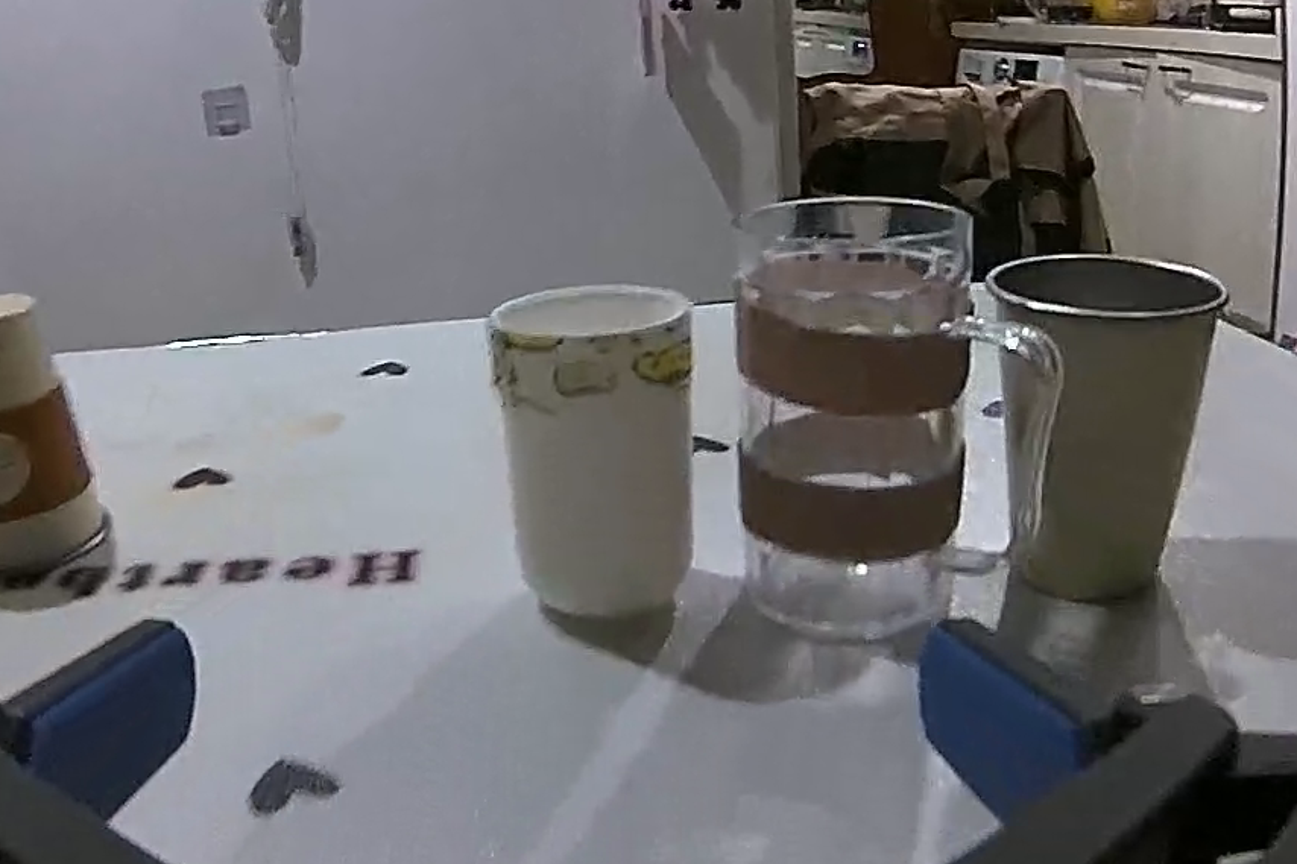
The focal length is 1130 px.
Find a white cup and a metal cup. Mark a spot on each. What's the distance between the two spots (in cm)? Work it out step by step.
White cup: at (593, 450), depth ≈ 34.0 cm
Metal cup: at (1104, 427), depth ≈ 31.3 cm
Gap in the image plane ≈ 15.4 cm
Depth gap = 34.0 - 31.3 = 2.7 cm
Straight-line distance = sqrt(gap in the image plane^2 + depth gap^2) = sqrt(15.4^2 + 2.7^2) = 15.6 cm
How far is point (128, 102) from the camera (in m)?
1.258
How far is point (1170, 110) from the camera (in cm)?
209.5
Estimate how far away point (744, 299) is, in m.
0.337
